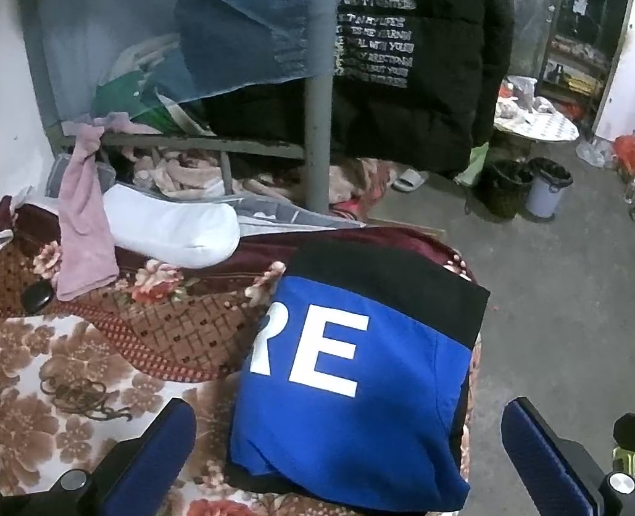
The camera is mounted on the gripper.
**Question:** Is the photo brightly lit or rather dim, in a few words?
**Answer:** Rather dim indoor light

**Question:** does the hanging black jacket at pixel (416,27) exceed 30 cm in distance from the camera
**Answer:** yes

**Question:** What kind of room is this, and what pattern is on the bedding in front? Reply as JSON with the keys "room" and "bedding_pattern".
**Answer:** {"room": "lived-in room with a bed", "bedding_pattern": "floral"}

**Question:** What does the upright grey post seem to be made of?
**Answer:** Painted metal

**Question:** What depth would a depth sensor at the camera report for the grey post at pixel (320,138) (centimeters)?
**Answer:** About 71.4 cm.

